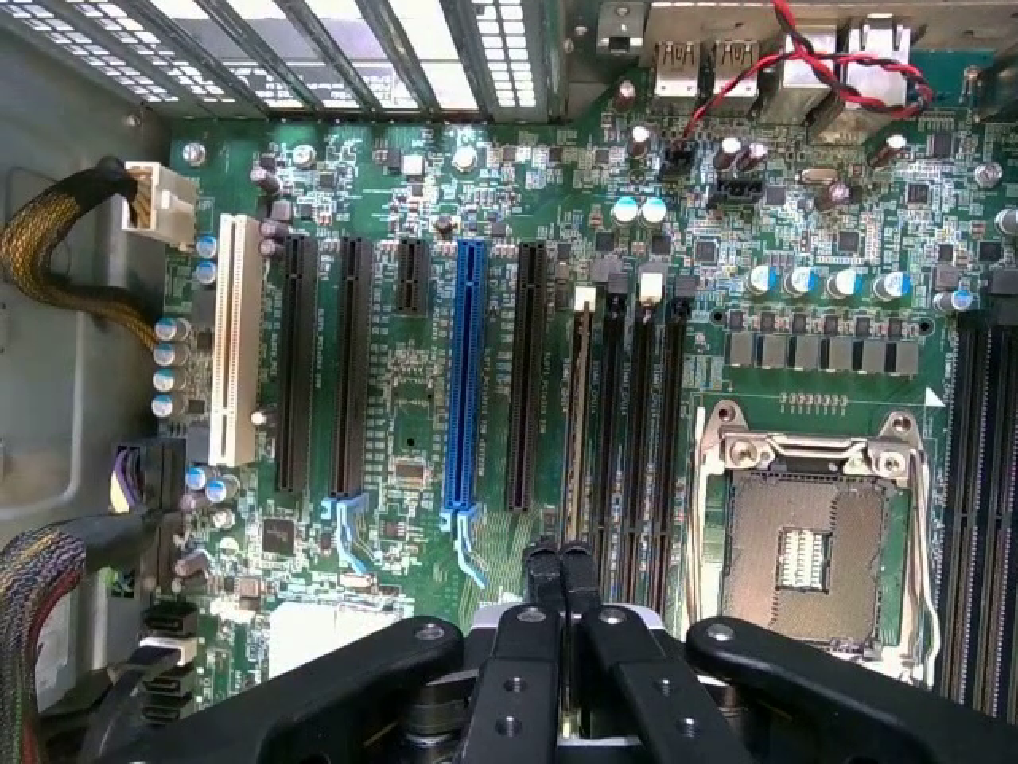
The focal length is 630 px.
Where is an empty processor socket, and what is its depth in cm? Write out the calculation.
Pixel: (810, 551)
Endpoints: (731, 553), (872, 563)
Apparent size = sqrt((872 - 731)^2 + (563 - 553)^2) = 141 px
Real size ≈ 4.6 cm
Depth = focal length * real size / apparent size = 630 * 4.6 / 141 = 20.6 cm
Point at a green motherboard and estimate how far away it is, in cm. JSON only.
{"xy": [415, 366], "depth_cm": 22.1}
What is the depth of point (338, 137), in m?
0.22
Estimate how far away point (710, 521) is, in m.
0.21
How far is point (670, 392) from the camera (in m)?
0.21
